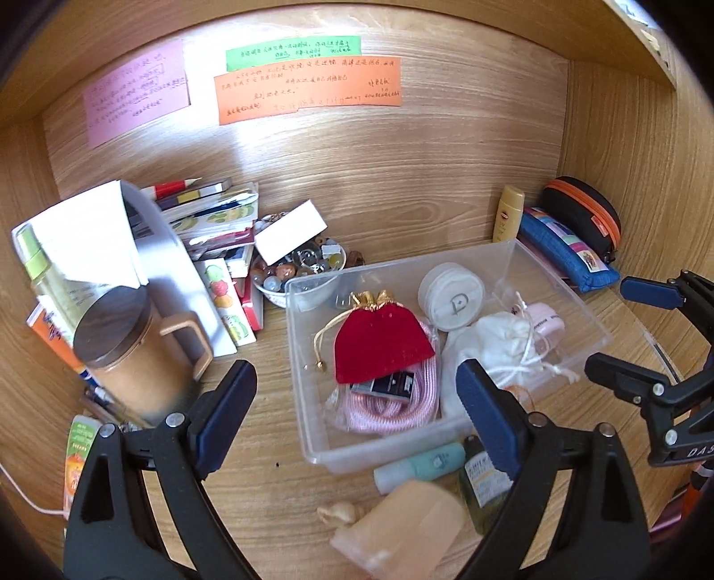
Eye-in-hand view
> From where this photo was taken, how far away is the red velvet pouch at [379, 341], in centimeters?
20.1 centimeters
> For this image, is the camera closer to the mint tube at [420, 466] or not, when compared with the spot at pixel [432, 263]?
Yes
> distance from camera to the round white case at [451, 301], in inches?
9.2 inches
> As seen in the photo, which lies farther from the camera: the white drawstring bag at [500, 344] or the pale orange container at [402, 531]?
The white drawstring bag
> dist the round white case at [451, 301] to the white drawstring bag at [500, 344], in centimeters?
7.2 centimeters
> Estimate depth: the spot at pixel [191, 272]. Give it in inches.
6.6 inches
